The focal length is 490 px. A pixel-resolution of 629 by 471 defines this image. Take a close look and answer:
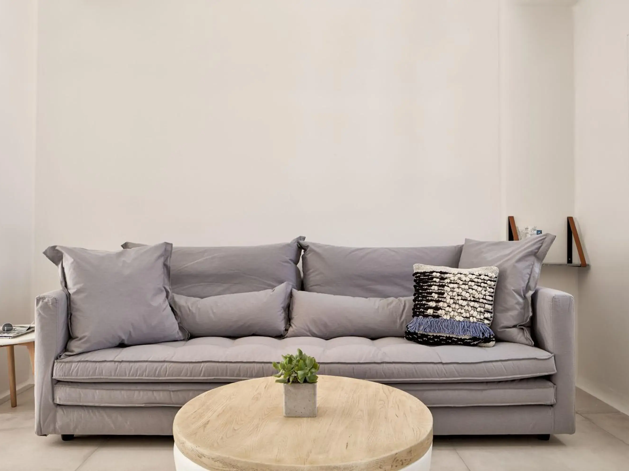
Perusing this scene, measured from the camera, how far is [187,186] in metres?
3.37

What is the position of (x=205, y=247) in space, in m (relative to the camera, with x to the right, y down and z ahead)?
(-0.68, 0.08, 3.03)

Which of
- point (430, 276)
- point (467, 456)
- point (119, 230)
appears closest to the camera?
point (467, 456)

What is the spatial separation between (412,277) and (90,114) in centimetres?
245

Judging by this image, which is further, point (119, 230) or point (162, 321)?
point (119, 230)

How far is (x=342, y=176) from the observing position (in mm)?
3397

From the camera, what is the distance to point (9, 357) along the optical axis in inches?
110

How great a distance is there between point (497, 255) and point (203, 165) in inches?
78.6

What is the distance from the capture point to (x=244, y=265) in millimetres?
2922

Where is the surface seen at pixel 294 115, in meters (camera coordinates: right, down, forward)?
(-0.14, -0.84, 3.40)

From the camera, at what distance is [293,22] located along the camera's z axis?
3.41 meters

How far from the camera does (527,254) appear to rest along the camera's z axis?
104 inches

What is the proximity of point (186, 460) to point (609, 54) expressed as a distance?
3.25 m

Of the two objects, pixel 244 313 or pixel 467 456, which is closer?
pixel 467 456

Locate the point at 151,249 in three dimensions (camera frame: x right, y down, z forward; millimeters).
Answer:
(-903, 78, 2675)

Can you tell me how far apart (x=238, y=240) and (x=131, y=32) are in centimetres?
164

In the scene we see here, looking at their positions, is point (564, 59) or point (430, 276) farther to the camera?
point (564, 59)

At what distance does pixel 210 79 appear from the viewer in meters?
3.39

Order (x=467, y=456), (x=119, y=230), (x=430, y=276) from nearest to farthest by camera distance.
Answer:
(x=467, y=456) < (x=430, y=276) < (x=119, y=230)

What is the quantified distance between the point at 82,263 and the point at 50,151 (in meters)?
1.31

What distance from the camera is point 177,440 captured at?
1.41m

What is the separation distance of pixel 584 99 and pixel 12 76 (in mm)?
3769

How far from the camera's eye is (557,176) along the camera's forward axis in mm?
3403
